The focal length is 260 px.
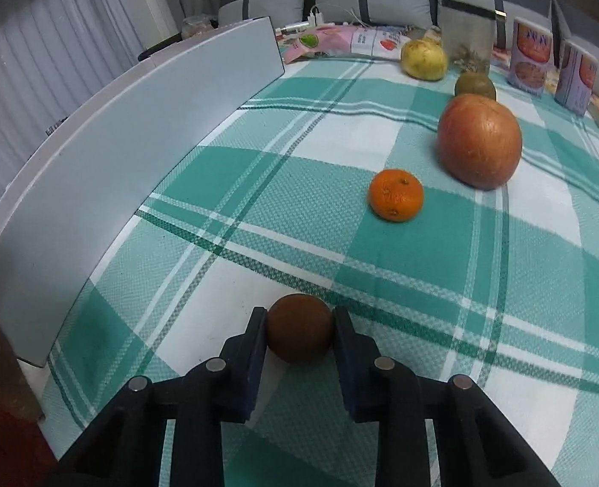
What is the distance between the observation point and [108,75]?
1.840 metres

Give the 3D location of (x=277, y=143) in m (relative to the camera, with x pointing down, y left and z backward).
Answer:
(-0.091, 0.020, -0.225)

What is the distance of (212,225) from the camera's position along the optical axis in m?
0.184

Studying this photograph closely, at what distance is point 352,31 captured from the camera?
0.314 meters

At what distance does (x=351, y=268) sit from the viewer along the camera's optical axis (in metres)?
0.142

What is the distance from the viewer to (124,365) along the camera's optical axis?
132 millimetres

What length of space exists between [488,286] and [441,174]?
89 millimetres

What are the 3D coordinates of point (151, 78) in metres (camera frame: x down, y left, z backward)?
(-0.154, 0.137, -0.180)

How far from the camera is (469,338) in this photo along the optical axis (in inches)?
4.14

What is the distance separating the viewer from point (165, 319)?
0.483ft

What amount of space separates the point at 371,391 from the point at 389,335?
53 millimetres

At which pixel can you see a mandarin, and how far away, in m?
(396, 195), 0.138 m

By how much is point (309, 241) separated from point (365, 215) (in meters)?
0.039

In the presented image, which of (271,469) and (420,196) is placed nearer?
(271,469)

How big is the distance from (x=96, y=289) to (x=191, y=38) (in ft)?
1.385

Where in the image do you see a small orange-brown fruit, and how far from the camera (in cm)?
[299,332], 10.2 cm

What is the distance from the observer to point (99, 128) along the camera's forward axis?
0.509 ft

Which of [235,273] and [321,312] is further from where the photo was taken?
[235,273]

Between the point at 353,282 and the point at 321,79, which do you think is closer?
the point at 353,282
